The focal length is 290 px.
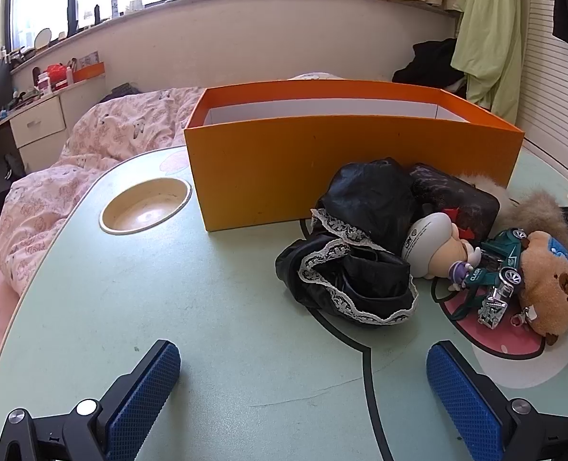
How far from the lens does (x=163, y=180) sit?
24.5cm

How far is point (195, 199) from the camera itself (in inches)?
8.60

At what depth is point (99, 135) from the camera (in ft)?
2.51

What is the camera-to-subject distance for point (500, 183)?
0.620 ft

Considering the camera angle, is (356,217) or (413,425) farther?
(356,217)

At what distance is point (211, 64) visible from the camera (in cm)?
115.1

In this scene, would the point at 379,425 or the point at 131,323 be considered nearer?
the point at 379,425

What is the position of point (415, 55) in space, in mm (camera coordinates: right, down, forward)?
(591, -851, 1101)

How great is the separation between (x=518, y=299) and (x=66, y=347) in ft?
0.84

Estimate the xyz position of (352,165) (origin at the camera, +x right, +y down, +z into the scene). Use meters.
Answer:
(0.034, -0.034, 0.144)

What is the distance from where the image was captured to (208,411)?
98 millimetres

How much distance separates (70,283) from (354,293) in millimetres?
177

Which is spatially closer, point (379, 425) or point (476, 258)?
point (379, 425)

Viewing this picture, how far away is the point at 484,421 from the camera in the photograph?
54 millimetres

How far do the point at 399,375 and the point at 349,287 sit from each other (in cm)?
4.4

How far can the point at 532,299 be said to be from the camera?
106mm

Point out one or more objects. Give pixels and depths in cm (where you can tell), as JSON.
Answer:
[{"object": "figurine", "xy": [437, 241], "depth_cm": 13.2}, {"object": "pale green table", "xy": [217, 322], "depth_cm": 13.0}, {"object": "round cup hollow", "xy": [146, 210], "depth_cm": 21.9}, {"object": "green toy car", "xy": [501, 270], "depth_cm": 11.1}, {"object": "orange box", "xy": [303, 155], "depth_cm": 15.6}, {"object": "black lace-trimmed cloth", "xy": [351, 264]}]

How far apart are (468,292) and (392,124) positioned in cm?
10.3
